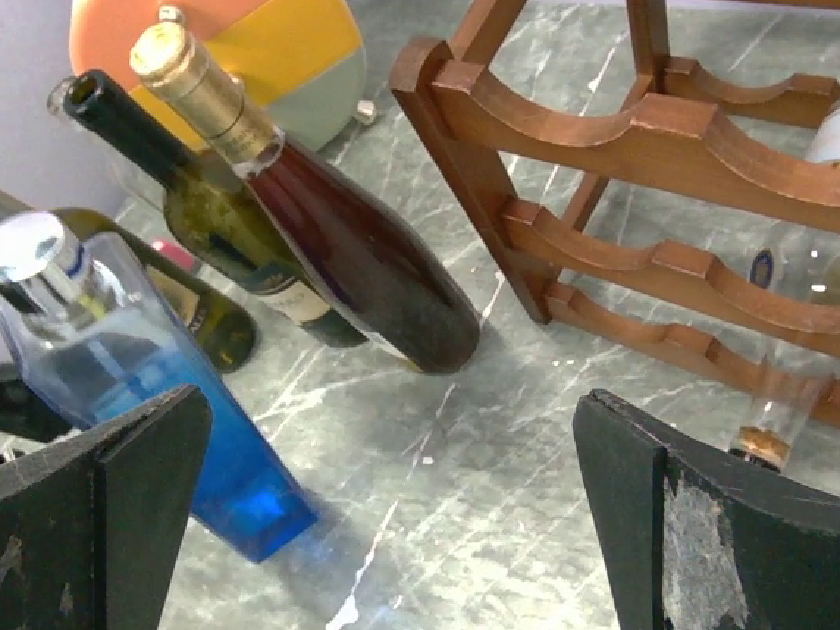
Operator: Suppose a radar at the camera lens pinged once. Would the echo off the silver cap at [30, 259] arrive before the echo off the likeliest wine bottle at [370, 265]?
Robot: yes
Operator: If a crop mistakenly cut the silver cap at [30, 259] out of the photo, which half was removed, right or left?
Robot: left
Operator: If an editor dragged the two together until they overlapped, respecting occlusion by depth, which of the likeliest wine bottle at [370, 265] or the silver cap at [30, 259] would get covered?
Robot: the likeliest wine bottle
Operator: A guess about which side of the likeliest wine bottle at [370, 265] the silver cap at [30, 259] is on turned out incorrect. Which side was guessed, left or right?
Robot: right
